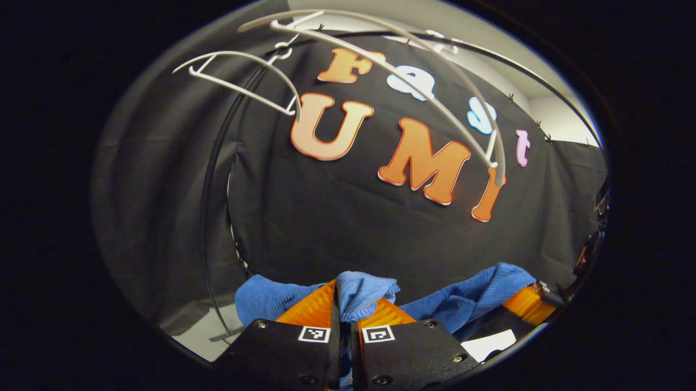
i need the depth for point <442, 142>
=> About 61.7 cm.
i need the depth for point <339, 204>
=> About 67.0 cm.
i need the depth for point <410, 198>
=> About 64.6 cm.
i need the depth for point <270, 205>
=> About 72.5 cm.
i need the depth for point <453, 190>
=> About 64.0 cm.
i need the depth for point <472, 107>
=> About 58.9 cm.
